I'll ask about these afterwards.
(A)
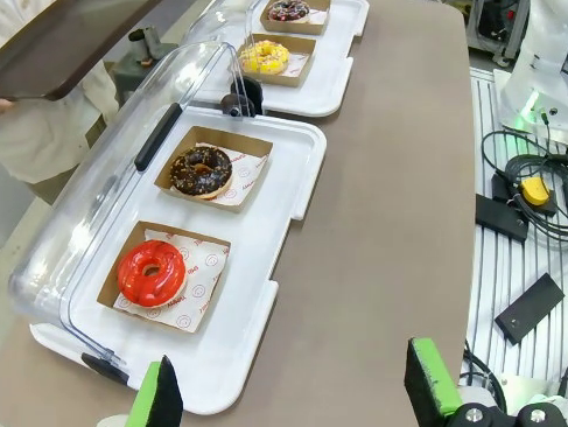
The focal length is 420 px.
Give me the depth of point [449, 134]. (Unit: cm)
69.0 centimetres

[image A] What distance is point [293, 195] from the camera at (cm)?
60.8 centimetres

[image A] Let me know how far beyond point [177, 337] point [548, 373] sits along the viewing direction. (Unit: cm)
9.2 centimetres

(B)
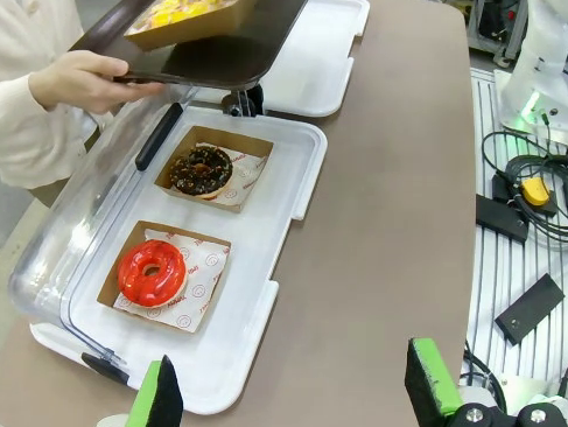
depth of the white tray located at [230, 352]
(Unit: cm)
47.6 centimetres

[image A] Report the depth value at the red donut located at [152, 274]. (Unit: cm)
51.7 centimetres

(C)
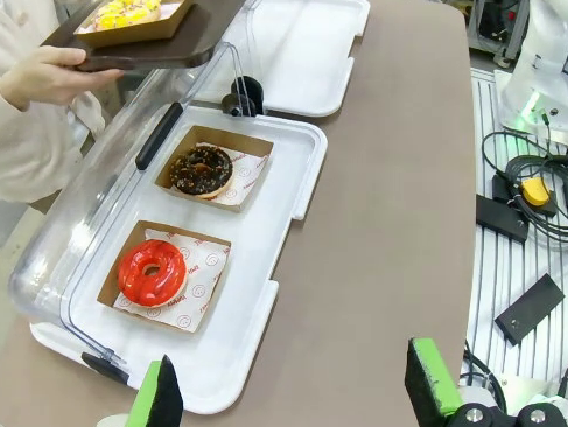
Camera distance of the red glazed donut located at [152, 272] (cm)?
51.9 centimetres

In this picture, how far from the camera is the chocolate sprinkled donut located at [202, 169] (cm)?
61.4 centimetres

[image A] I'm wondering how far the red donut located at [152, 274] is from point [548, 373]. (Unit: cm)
65.0 centimetres

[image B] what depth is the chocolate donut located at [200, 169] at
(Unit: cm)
61.3 centimetres

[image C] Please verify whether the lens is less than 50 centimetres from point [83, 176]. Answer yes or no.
yes

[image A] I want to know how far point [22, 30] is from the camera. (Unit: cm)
56.2 centimetres

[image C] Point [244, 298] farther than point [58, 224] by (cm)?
11.7 centimetres

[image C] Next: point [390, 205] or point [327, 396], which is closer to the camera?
point [327, 396]

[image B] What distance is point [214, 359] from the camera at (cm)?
47.2 centimetres

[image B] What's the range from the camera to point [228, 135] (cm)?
65.2 centimetres

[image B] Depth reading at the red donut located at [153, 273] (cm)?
51.9 centimetres

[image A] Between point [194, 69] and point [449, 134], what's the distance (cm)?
44.2 centimetres

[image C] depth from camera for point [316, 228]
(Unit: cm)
58.7 centimetres

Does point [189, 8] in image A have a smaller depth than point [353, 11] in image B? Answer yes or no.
no

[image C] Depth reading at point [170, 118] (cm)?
43.1 centimetres

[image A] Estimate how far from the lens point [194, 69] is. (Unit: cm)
50.2 centimetres

